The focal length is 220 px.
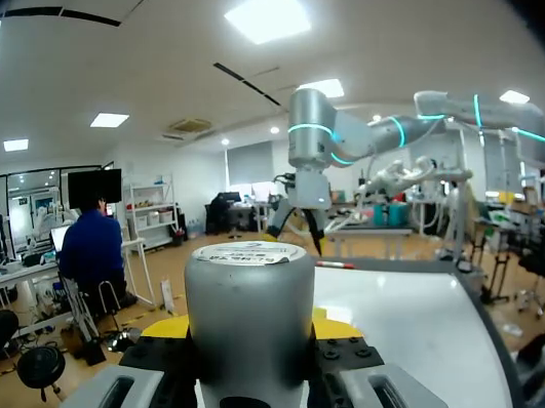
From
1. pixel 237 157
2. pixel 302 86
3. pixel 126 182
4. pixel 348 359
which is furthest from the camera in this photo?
pixel 237 157

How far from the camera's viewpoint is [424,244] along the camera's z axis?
10.213 ft

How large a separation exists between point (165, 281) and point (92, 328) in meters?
0.886

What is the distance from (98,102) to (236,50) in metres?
2.052

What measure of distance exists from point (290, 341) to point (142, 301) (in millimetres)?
2537

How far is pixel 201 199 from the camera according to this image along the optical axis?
563.1 cm

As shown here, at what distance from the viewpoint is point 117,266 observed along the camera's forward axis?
115.3 cm

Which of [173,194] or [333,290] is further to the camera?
[173,194]

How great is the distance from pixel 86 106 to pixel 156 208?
9.392 feet

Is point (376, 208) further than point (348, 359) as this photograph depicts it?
Yes

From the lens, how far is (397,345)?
297mm

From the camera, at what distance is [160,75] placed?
2069 millimetres

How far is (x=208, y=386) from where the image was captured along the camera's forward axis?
6.6 centimetres

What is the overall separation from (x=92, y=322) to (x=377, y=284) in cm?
204.6

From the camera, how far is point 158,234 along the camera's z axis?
442.4 cm

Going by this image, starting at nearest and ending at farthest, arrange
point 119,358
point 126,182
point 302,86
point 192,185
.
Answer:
point 119,358, point 302,86, point 126,182, point 192,185

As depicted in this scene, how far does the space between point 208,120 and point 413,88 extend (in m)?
3.774

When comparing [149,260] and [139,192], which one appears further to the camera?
[139,192]

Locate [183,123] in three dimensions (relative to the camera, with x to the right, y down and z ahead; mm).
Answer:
(-1716, -1630, 3831)

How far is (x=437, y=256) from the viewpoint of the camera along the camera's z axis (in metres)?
1.828

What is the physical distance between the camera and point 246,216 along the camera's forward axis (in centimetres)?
560.6

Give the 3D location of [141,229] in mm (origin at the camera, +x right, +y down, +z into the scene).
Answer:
(-2766, 483, 3977)

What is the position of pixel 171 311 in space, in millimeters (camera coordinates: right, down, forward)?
(-971, 1032, 1763)
